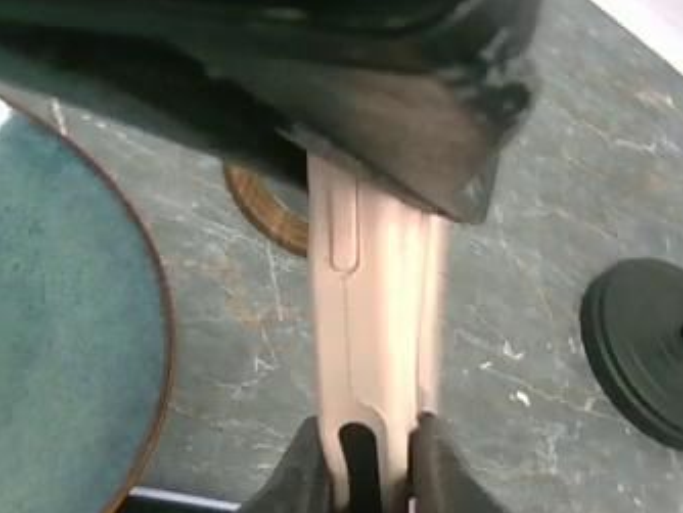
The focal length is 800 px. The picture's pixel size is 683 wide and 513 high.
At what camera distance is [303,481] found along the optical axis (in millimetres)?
107

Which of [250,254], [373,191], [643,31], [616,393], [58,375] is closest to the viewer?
[373,191]

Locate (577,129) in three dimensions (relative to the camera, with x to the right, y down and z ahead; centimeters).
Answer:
(15.0, -8.0, 50.6)

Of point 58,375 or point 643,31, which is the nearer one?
point 58,375

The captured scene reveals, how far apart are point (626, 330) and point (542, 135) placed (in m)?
0.141

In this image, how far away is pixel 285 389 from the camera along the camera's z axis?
0.327 meters

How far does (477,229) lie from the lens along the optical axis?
0.421 metres

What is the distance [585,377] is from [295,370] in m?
0.158

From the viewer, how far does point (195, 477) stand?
293mm

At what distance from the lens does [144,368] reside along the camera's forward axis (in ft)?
0.919

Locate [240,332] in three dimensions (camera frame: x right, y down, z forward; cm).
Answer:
(-4.1, 3.2, 33.3)

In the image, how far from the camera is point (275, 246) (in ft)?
1.191

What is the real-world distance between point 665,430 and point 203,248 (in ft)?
0.787

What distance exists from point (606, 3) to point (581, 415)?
0.361 m

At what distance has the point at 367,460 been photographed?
0.364 ft

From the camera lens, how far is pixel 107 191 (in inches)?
12.25

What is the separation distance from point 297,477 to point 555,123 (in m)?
0.430

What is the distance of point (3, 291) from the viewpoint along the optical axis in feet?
0.957

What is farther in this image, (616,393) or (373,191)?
(616,393)

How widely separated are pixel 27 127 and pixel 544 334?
25.5cm

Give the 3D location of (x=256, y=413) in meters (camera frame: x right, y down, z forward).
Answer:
(-0.033, 0.063, 0.316)

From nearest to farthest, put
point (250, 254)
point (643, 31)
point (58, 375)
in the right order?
1. point (58, 375)
2. point (250, 254)
3. point (643, 31)
